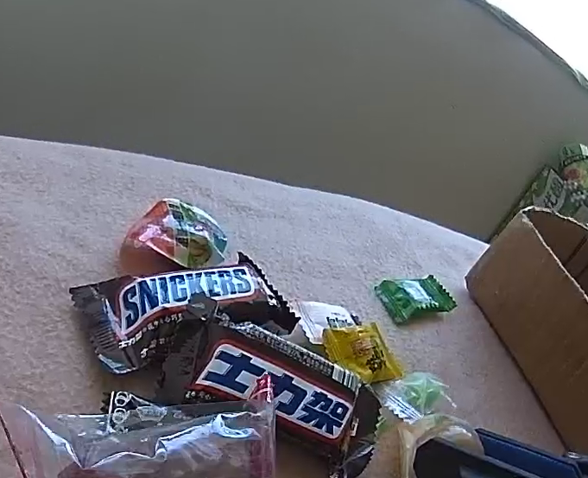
How much distance separates the camera from pixel column 328, row 28 in mm? No need to be exact. Tell me briefly.
Around 672 mm.
Looking at this photo, what's the depth of pixel column 202, row 449 in mm? No need to be exact. Tell me briefly.
Maybe 101 mm.
What's the distance from my viewpoint to pixel column 1, row 74 in mm? No need to be exact. Tell me briefly.
Depth: 555 mm.
what depth is pixel column 462, row 450 at
(in mm) No need to be exact. Answer in a sentence.
That's 164 mm.
